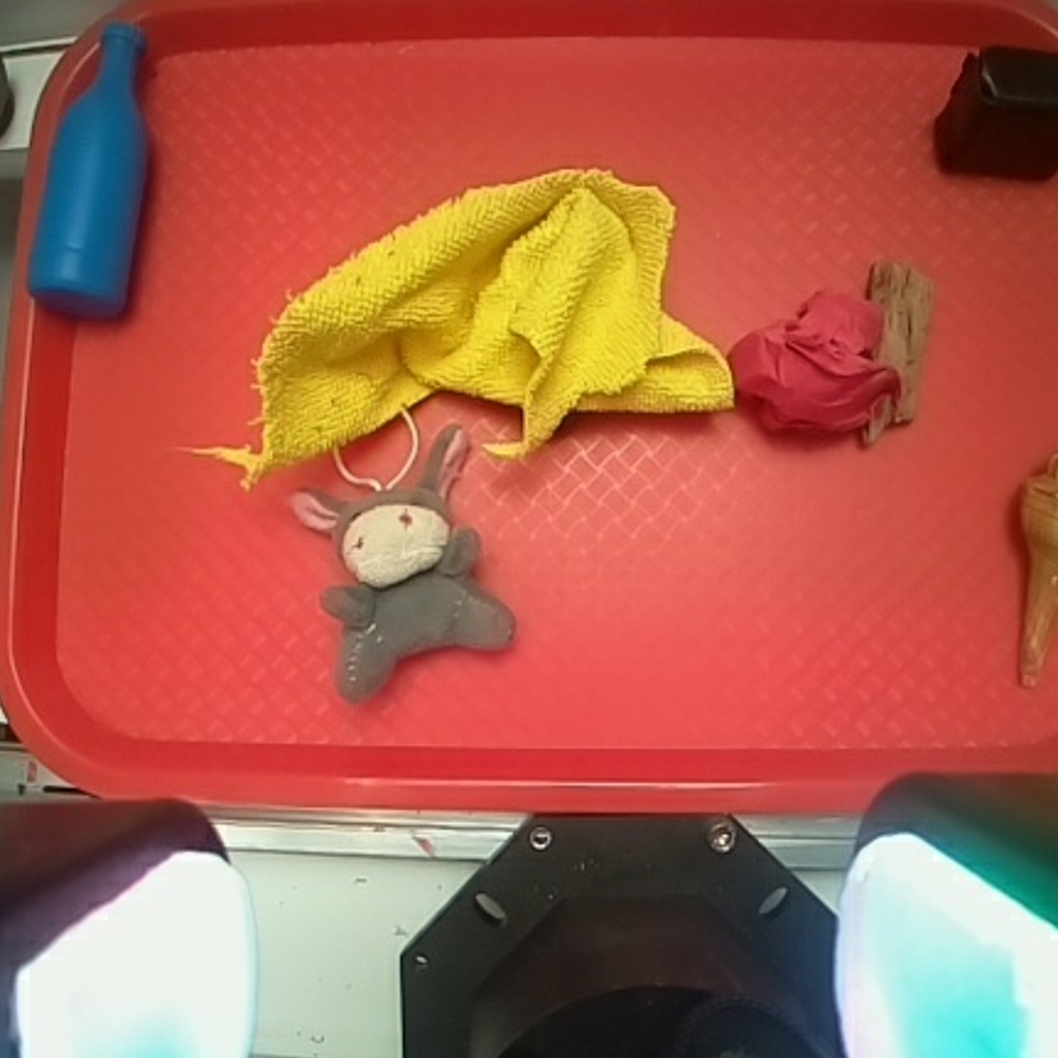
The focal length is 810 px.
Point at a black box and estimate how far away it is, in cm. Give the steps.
Location: (1024, 111)
Edge pixels: (1014, 180), (1027, 51)
Apparent span = sqrt((1027 - 1014)**2 + (180 - 51)**2) = 130 px
Physical span ~ 4.4 cm
Distance from the camera = focal length * physical span / apparent span = 810 * 4.4 / 130 = 27.4 cm
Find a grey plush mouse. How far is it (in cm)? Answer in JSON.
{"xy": [403, 573], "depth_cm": 27.0}
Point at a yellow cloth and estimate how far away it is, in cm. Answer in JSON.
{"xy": [489, 315], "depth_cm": 27.9}
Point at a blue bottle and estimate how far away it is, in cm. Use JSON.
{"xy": [94, 168], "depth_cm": 28.2}
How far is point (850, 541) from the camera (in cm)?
28.2
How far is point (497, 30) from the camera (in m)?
0.305
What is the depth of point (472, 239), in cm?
26.1
